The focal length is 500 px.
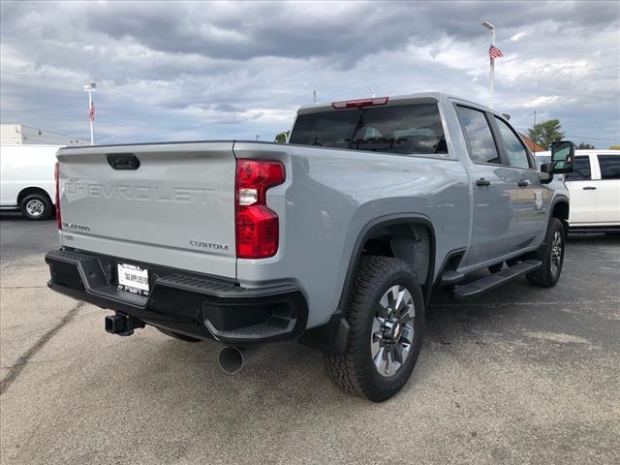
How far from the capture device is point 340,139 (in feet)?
14.1

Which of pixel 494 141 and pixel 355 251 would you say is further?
pixel 494 141

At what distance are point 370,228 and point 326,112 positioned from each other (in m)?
1.94

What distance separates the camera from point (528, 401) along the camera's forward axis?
10.1ft

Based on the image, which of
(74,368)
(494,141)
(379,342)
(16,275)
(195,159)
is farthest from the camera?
(16,275)

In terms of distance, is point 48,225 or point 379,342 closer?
point 379,342

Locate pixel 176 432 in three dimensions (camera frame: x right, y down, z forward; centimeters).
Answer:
(-75, 113, 280)

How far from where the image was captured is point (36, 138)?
41625 millimetres

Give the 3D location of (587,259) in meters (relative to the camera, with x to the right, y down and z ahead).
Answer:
(4.41, 0.42, 7.92)

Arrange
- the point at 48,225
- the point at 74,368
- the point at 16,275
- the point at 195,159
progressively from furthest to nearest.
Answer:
the point at 48,225 > the point at 16,275 > the point at 74,368 > the point at 195,159

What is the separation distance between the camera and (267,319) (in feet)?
7.76

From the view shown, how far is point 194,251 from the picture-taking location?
8.13 feet

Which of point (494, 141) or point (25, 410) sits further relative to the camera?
point (494, 141)

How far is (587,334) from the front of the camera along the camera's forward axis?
14.0 ft

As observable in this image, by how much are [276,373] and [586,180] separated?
793 centimetres

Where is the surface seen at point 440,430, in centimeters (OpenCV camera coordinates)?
(72, 110, 277)

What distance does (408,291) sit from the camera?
3.20m

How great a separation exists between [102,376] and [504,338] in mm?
3176

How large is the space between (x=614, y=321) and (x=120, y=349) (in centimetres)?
441

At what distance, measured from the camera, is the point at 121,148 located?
9.20 ft

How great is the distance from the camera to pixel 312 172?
7.97ft

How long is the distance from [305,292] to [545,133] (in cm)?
5764

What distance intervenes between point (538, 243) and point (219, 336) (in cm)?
432
